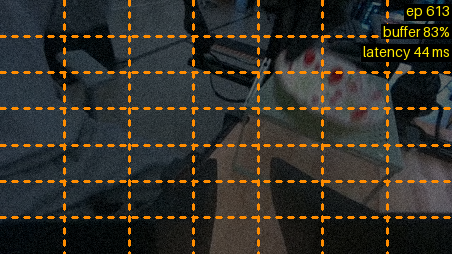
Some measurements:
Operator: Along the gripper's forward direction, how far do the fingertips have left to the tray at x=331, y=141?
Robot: around 21 centimetres
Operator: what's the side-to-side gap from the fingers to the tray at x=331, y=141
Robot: 14 centimetres to the right
